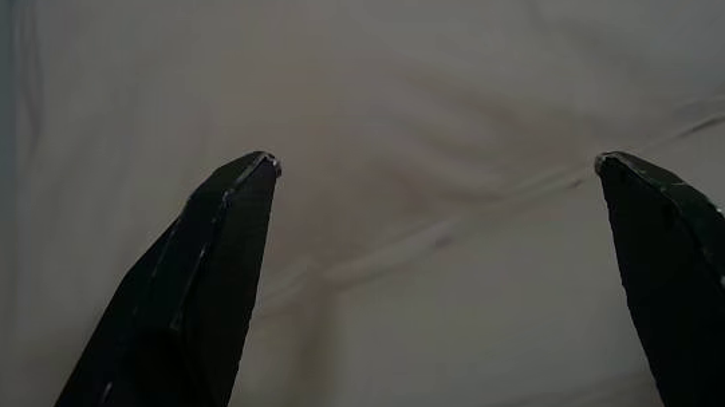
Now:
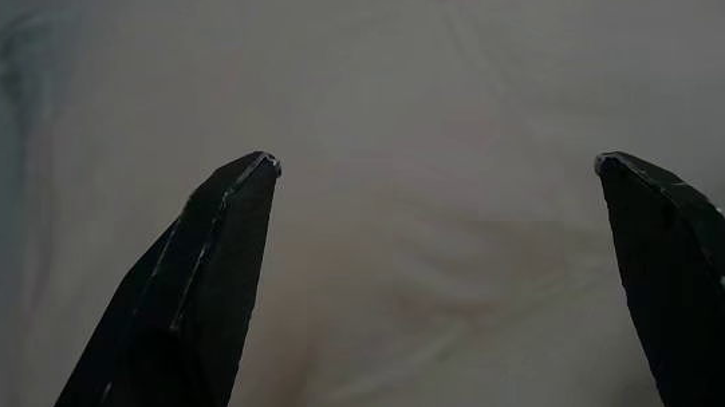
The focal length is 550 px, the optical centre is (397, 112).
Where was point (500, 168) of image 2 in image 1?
[513, 45]
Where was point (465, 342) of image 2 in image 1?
[469, 227]
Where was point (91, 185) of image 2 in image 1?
[77, 55]
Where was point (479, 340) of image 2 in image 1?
[483, 226]
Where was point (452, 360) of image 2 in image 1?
[455, 245]
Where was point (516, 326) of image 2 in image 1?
[524, 214]
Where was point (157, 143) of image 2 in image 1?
[144, 13]
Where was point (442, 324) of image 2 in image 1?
[445, 207]
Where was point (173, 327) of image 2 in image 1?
on the gripper
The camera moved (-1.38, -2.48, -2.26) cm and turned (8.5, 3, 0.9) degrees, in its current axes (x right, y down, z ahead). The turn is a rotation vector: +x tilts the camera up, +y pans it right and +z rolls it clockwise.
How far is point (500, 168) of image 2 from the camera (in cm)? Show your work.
Match in image 1: (513, 45)
Lens distortion: small
Corrected for the turn = (513, 45) rotated by (-8.5, -3, -0.9) degrees = (482, 126)
Shift in y = 126 - 168 = -42 px
Pixels from centre = 126 - 112 = 14 px
Depth = (focal length · move down - pixels from centre · move ahead) / shift = (550 · (-2.48) - 14 · (-2.26)) / (-42) = (-1364 - (-31.64)) / (-42) = -1332.36 / (-42) = 31.7 cm
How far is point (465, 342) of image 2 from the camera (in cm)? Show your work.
Match in image 1: (469, 227)
Lens distortion: small
Corrected for the turn = (469, 227) rotated by (-8.5, -3, -0.9) degrees = (445, 314)
Shift in y = 314 - 342 = -28 px
Pixels from centre = 314 - 112 = 202 px
Depth = (focal length · move down - pixels from centre · move ahead) / shift = (550 · (-2.48) - 202 · (-2.26)) / (-28) = (-1364 - (-456.52)) / (-28) = -907.48 / (-28) = 32.4 cm
